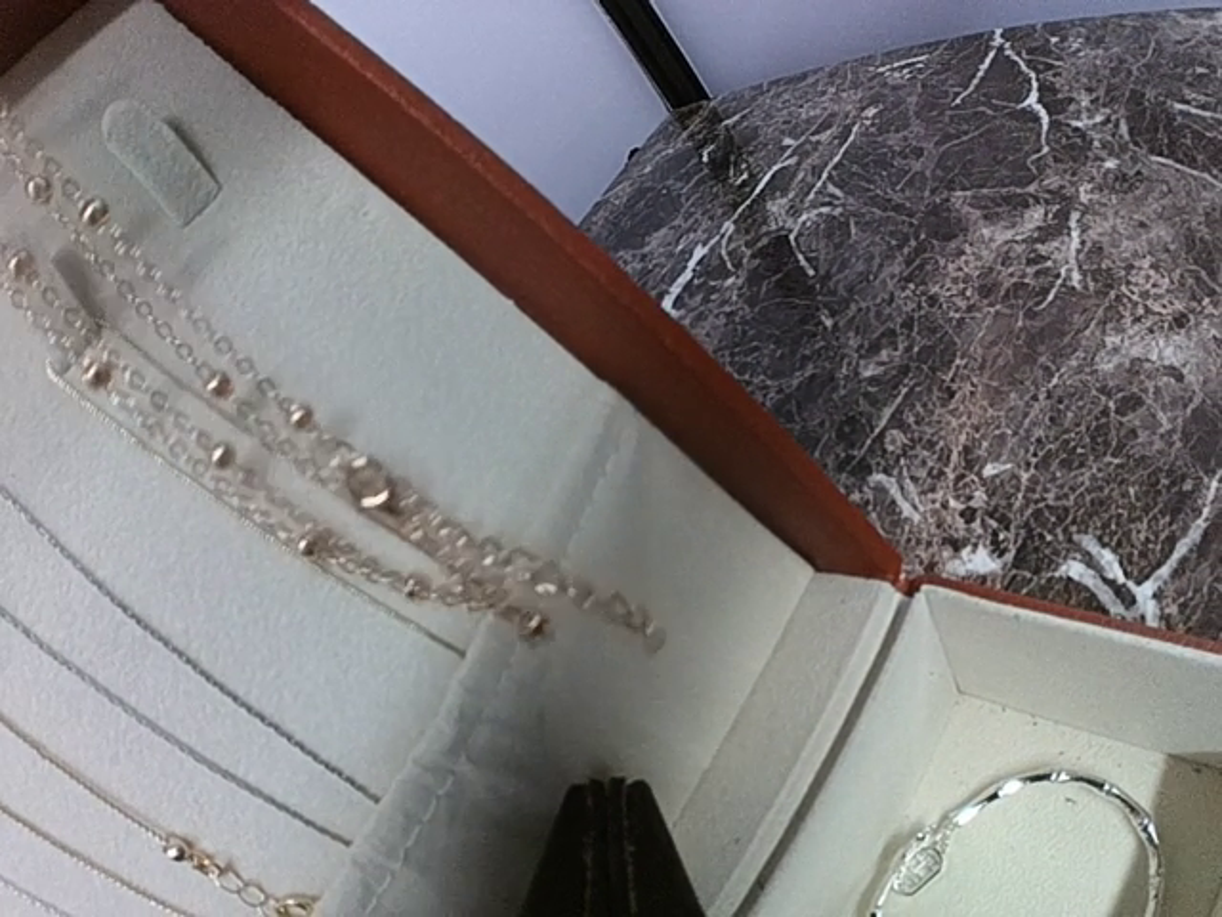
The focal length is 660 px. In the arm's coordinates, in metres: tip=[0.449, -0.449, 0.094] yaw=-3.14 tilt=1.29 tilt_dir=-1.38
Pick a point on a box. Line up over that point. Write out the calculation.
Box: at (825, 702)
Spot straight below the gripper: (778, 870)
Gap right in the image ≈ 0.033 m
Gap up in the image ≈ 0.015 m
Image right, in the arm's axes = (cos(yaw), sin(yaw)) = (cos(-3.14), sin(-3.14)) = (-1.000, -0.002)
Image up, in the arm's axes = (-sin(yaw), cos(yaw)) = (0.002, -1.000)
Move = gap right × image right + gap up × image up = 0.033 × (-1.000, -0.002) + 0.015 × (0.002, -1.000) = (-0.033, -0.015) m
Target = tip + move = (0.449, -0.449) + (-0.033, -0.015) = (0.416, -0.464) m
Distance to move = √((-0.033)² + (-0.015)²) = 0.036 m
Already lined up (within 0.02 m)? 0.036 ≥ 0.02, so no
